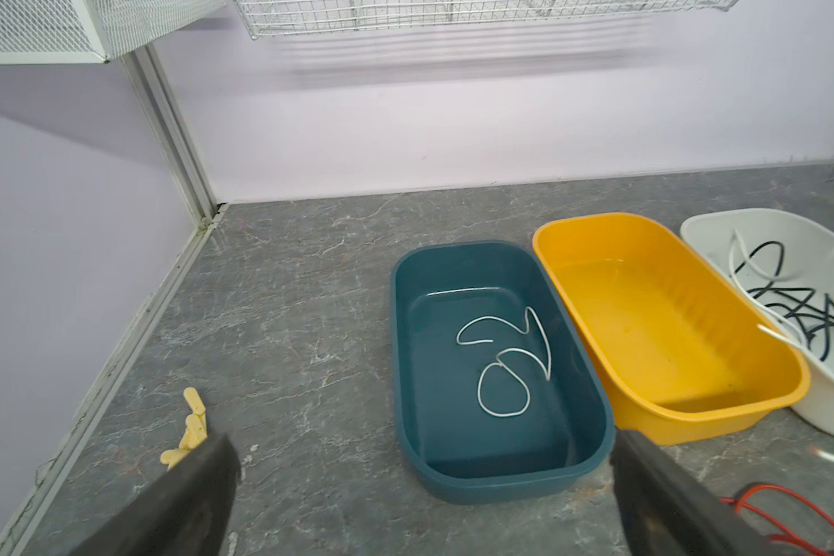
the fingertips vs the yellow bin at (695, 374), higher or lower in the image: lower
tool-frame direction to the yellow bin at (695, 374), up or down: down
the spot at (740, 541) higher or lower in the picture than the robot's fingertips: lower
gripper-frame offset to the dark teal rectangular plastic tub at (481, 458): right 5.9 centimetres, then down 21.3 centimetres, then forward 15.0 centimetres
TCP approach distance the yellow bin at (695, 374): 21.4 centimetres
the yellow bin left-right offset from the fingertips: right 27.9 centimetres
